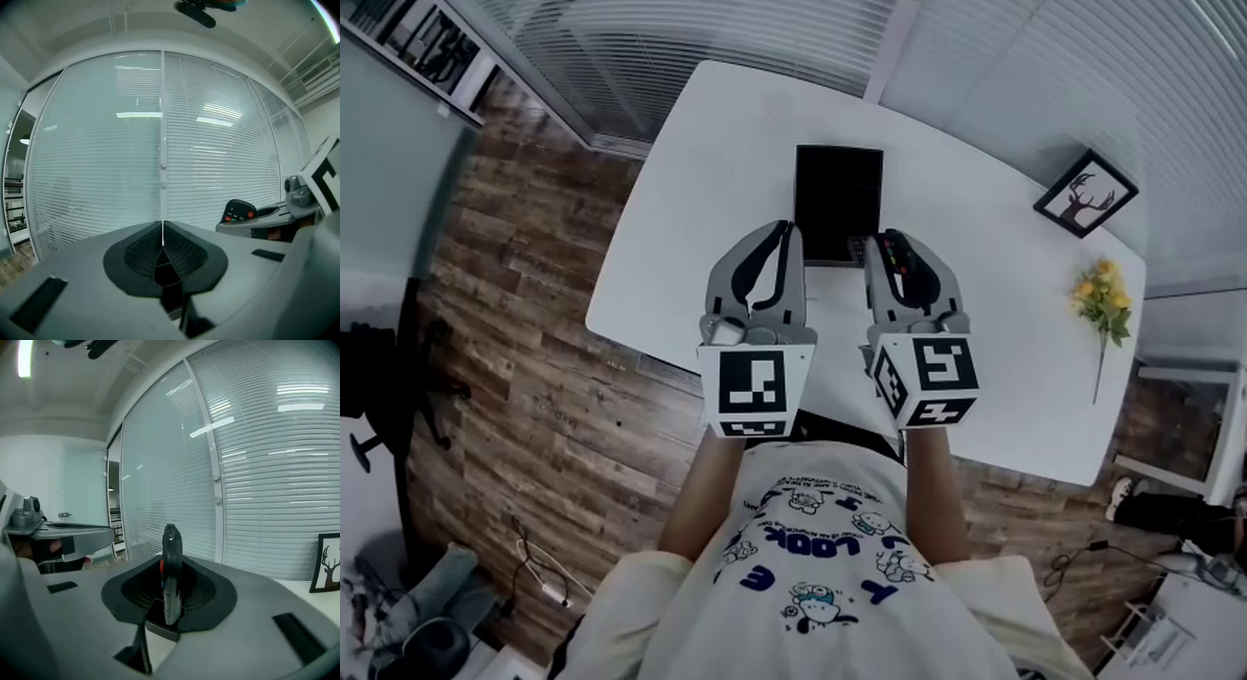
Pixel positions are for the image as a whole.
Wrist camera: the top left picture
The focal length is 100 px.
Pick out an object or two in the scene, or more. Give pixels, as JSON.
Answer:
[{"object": "remote", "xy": [239, 211]}]

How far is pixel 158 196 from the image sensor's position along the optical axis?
50.9 cm

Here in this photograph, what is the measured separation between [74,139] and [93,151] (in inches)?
7.19

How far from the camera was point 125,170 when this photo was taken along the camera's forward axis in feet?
1.619

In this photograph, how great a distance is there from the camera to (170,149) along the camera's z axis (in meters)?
0.549

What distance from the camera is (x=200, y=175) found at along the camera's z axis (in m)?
0.562

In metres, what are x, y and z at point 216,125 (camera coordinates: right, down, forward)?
(0.321, -0.299, 0.625)

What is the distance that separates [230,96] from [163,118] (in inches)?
26.92

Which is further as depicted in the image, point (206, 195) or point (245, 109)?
point (245, 109)

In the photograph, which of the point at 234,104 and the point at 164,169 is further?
the point at 234,104

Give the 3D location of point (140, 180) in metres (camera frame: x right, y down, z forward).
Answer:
(-0.153, 0.054, 0.502)

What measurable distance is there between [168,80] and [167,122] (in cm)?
39.4

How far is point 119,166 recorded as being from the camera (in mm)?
490

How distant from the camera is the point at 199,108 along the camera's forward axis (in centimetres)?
61.9

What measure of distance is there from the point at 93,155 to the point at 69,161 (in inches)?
6.86

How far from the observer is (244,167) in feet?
2.056

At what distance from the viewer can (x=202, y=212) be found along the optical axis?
0.538 meters

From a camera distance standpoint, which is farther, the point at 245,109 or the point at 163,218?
the point at 245,109
